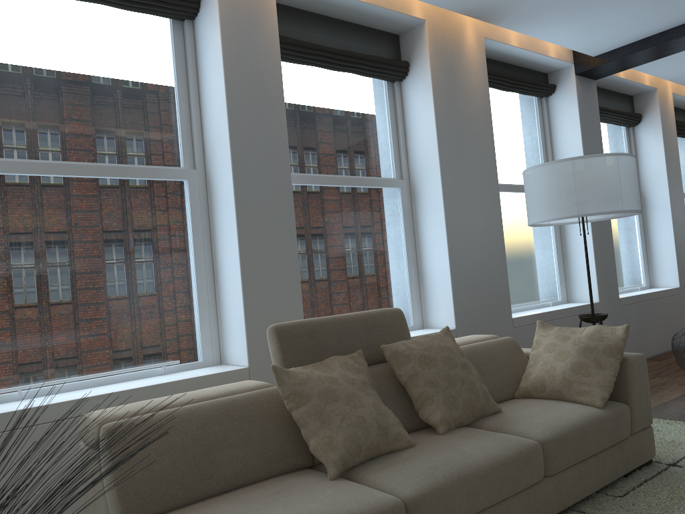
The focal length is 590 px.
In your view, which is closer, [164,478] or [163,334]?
[164,478]

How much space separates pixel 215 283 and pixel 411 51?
2.42 meters

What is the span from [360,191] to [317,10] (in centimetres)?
129

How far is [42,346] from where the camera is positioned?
2.96m

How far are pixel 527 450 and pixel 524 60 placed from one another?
4.20 metres

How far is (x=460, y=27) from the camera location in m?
4.72

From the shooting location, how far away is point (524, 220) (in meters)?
5.61

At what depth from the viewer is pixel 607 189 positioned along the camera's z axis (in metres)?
3.58

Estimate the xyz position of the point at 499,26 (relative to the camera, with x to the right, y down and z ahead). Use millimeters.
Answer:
(1243, -1826, 4702)

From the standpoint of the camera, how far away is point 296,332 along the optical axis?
263cm

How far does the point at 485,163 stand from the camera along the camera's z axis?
477cm

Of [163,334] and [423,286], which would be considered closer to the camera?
[163,334]

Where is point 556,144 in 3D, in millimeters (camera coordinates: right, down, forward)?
(2154, -1132, 5960)

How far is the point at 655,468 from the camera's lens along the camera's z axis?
299 centimetres

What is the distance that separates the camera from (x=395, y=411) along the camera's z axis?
2.69m

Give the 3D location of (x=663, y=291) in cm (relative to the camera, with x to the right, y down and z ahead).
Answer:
(356, 38, 657)

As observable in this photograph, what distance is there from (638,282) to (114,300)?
5.99m

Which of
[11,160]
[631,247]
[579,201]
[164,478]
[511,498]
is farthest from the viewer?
[631,247]

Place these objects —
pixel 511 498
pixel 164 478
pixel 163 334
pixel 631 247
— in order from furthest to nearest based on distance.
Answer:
pixel 631 247
pixel 163 334
pixel 511 498
pixel 164 478

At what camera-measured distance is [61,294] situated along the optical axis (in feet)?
9.95

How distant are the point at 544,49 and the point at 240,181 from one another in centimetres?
354

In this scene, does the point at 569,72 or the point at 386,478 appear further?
the point at 569,72

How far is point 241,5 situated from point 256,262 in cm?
151
